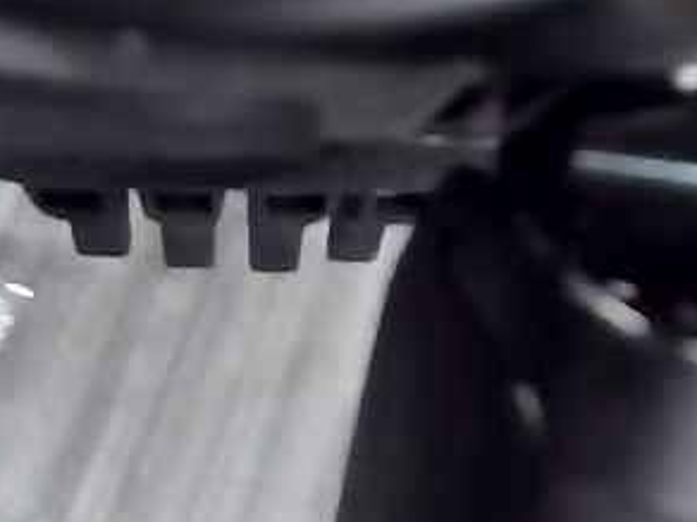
### What depth does the camera see the spot at pixel [94, 53] at, in inches? Format: JSON
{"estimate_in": 2.0}

### Estimate depth: the spot at pixel [13, 439]. [inches] Format: JSON
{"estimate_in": 25.3}

### what is distance of the spot at pixel [249, 501] to the camera
[inches] Format: JSON
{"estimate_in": 31.5}

### the depth at the spot at pixel [196, 458], in inches? Format: JSON
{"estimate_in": 30.0}

### So how far away from us is the spot at pixel [414, 144] in this picture, in inches? Format: JSON
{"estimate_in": 2.8}

### Find the distance between the spot at pixel [411, 384] and the camera. [inches] Format: JSON
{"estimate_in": 2.5}

### Report the depth value at the spot at pixel [557, 103]. [inches] Format: JSON
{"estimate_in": 2.2}

